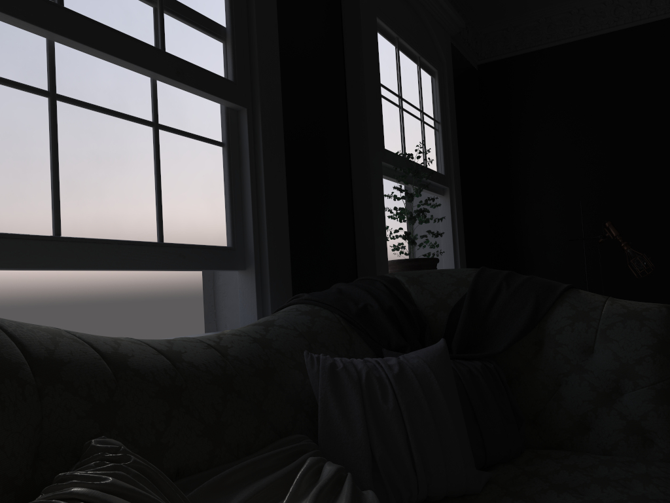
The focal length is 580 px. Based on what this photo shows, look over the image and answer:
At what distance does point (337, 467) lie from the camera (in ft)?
4.20

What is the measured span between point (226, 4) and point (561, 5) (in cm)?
472

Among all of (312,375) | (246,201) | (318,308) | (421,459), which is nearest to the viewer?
(421,459)

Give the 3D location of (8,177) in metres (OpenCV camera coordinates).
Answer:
(-0.95, -0.25, 1.69)

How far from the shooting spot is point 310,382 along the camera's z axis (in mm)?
1781

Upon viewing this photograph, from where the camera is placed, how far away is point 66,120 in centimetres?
188

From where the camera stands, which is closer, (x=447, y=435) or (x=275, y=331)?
(x=447, y=435)

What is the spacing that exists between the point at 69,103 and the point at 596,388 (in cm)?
208

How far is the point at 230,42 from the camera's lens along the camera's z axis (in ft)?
8.32

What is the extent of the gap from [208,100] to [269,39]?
0.49m

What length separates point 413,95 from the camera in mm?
4477

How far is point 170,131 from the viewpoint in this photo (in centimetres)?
227

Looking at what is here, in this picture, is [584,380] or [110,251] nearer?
[110,251]

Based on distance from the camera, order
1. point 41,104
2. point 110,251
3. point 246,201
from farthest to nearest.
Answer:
point 246,201, point 110,251, point 41,104

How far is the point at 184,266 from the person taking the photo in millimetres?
2247

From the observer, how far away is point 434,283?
239cm

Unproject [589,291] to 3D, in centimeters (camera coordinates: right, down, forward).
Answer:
(260, 29, 593)

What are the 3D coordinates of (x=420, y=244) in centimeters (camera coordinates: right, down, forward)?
(59, -13, 400)

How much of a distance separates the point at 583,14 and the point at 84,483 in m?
6.55

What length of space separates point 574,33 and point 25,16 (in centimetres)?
573

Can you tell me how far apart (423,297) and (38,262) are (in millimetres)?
1384

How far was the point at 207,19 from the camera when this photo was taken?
2433 millimetres

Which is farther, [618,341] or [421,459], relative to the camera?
[618,341]
